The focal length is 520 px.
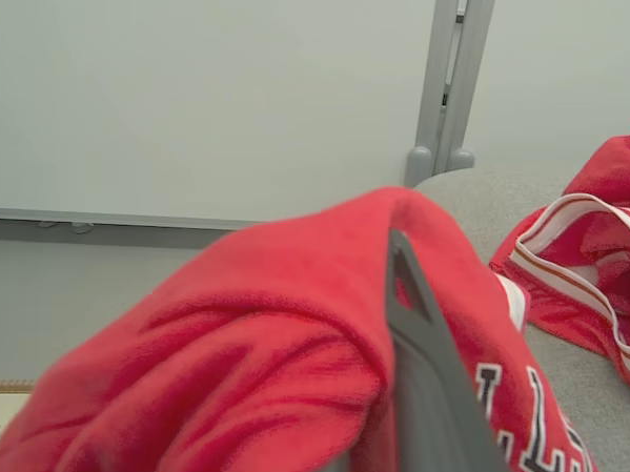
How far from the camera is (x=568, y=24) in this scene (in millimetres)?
681

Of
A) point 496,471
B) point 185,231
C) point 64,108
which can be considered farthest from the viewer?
point 185,231

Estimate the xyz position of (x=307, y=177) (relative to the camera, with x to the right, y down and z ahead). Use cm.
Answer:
(-1.1, -9.6, 83.7)

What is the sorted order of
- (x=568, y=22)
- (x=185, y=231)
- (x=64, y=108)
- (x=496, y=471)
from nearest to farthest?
(x=496, y=471)
(x=568, y=22)
(x=64, y=108)
(x=185, y=231)

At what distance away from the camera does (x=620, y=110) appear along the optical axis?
0.750 metres

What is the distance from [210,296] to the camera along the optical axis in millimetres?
77

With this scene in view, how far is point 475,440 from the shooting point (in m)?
0.062

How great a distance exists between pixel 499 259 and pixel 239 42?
20.64 inches

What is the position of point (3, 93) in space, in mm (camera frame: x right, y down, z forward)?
(-458, -211, 772)

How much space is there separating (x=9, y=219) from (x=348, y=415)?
987 millimetres

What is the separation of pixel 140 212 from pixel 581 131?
0.728 metres

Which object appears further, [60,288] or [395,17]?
[60,288]

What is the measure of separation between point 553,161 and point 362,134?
313mm

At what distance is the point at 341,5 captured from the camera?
0.684 meters

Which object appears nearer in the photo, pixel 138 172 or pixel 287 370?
pixel 287 370

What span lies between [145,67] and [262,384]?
0.762 m

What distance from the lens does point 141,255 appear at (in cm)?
92.7

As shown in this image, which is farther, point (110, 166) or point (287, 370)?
point (110, 166)

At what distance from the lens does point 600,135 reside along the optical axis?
77.1 centimetres

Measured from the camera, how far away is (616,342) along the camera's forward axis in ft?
0.871

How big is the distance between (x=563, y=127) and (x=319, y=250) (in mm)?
806

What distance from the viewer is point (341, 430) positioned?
2.51 inches

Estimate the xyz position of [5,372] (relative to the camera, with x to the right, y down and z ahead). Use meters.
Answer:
(-0.408, 0.180, 0.718)
